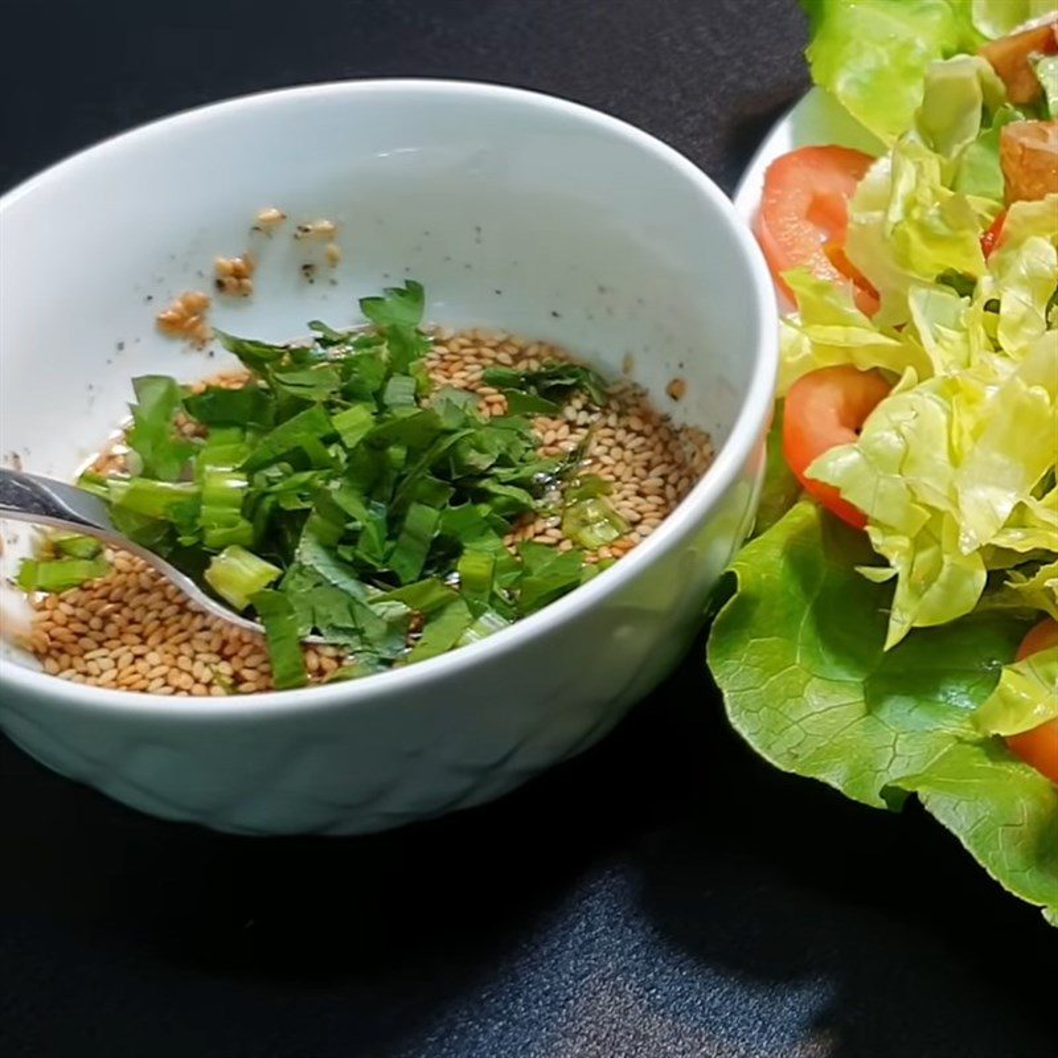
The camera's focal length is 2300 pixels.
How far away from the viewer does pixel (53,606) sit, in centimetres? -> Depth: 39.4 centimetres.
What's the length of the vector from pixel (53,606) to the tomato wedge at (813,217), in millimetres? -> About 154 millimetres apart.
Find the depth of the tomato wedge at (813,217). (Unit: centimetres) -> Looks like 42.2 centimetres.
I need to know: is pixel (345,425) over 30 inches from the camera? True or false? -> False
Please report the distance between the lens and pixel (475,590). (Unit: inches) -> Maybe 14.7 inches.
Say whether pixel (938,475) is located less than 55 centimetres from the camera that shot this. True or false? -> True
